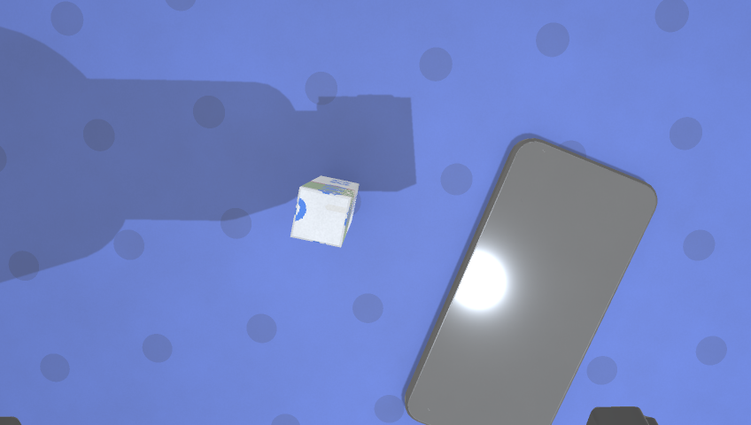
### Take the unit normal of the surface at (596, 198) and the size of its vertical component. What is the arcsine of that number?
Around 90 deg

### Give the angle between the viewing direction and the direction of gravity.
Around 8 deg

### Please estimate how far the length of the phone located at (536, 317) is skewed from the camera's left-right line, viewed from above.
Around 68 deg

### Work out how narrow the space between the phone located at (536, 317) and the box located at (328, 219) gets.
Around 6.1 cm

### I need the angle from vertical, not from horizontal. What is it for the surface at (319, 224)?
Around 90 deg

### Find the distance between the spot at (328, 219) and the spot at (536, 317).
Around 13.1 cm

